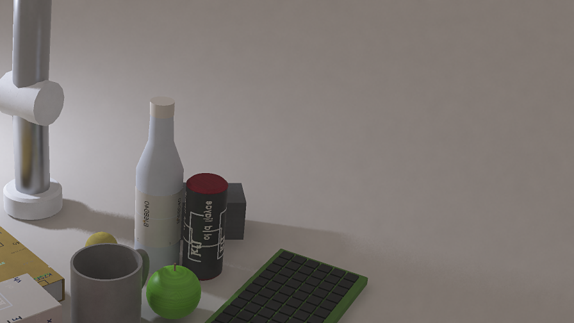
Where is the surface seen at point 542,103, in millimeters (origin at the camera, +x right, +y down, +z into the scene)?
(537, -122, 1883)

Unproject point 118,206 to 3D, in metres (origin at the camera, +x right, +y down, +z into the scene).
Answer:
(-0.249, 0.066, 1.320)

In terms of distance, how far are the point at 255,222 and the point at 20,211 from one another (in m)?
0.33

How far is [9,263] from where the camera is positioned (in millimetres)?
1102

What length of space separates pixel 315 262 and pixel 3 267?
1.306 ft

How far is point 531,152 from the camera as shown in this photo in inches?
64.72

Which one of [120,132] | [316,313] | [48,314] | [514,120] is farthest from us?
[514,120]

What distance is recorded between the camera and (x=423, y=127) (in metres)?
1.70

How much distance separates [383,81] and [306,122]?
313 millimetres

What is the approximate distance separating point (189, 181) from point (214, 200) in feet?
0.13

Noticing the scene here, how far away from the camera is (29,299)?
3.192 ft

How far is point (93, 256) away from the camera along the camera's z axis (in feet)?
3.45

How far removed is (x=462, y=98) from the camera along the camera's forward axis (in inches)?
73.47

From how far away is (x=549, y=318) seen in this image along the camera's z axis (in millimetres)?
1159

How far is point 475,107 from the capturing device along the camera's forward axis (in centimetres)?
182.5

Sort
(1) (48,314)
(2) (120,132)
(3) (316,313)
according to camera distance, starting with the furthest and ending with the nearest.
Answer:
(2) (120,132)
(3) (316,313)
(1) (48,314)

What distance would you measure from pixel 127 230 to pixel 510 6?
5.513 feet

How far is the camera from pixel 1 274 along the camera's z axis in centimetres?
107.8

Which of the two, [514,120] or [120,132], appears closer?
[120,132]

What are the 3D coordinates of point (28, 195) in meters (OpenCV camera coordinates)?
(-0.361, 0.048, 1.251)

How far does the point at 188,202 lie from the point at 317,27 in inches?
46.82

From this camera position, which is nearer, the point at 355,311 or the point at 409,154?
the point at 355,311

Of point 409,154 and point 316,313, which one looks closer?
point 316,313
